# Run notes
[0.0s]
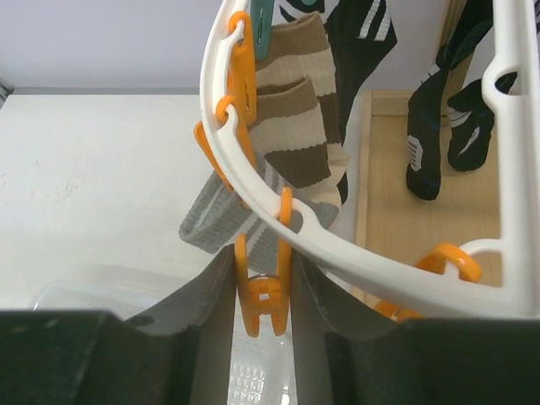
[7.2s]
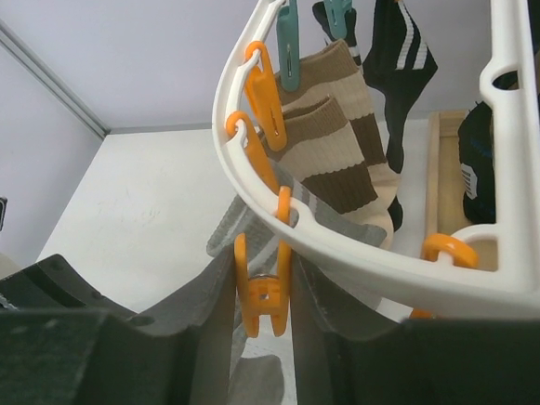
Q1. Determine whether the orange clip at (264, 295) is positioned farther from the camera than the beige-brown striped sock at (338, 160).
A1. no

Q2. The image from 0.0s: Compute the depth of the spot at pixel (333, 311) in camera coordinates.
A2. Roughly 8.6 centimeters.

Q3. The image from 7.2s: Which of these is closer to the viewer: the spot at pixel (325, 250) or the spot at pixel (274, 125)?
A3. That would be the spot at pixel (325, 250).

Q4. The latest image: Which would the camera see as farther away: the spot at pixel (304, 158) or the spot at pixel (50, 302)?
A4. The spot at pixel (304, 158).

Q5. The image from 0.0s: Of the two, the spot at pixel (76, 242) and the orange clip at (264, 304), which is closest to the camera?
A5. Looks like the orange clip at (264, 304).

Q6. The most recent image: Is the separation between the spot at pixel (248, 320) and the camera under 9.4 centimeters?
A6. no

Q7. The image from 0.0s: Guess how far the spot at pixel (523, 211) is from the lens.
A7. 12.1 centimeters, roughly.

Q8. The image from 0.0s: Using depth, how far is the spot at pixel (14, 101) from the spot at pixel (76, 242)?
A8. 43.9 centimeters or so.

